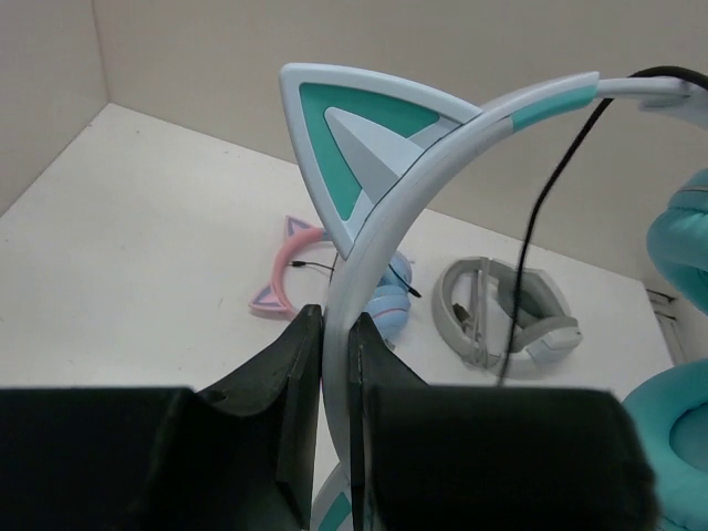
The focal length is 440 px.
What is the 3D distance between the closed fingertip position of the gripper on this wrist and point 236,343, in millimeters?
441

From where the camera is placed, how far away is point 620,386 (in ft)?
2.344

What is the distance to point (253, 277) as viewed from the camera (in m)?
0.624

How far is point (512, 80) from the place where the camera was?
61.6cm

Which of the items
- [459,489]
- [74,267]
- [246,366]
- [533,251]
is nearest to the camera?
[459,489]

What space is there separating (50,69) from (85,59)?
8.3 centimetres

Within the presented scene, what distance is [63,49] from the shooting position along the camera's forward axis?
594 millimetres

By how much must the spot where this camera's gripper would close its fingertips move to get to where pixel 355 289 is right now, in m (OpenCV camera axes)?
(0.007, -0.011, -0.026)

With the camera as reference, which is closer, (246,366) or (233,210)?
(246,366)

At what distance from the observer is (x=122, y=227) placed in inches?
23.89

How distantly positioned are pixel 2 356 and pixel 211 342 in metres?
0.218

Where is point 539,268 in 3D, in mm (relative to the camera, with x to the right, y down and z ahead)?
(355, -2, 829)

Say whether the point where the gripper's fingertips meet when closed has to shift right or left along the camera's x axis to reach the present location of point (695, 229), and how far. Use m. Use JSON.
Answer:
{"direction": "right", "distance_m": 0.113}

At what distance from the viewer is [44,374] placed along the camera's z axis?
0.470m

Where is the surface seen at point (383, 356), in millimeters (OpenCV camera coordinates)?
(7, 20, 99)

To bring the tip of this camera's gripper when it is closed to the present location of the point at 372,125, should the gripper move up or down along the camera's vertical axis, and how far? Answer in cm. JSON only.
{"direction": "up", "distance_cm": 5.7}

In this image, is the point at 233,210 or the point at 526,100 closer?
the point at 526,100

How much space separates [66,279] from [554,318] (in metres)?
0.660

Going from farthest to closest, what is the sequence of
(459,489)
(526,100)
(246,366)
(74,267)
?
1. (74,267)
2. (526,100)
3. (246,366)
4. (459,489)

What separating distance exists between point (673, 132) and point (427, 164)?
717 millimetres

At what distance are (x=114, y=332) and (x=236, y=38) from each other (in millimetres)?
442

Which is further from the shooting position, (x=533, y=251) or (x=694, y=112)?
(x=533, y=251)

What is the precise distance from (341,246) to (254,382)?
0.161ft

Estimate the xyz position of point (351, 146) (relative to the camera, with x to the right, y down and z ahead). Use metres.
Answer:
(-0.001, -0.034, 0.121)

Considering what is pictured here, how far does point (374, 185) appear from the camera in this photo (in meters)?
0.121

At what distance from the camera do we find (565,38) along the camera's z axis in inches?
22.14

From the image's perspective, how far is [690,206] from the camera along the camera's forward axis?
138 mm
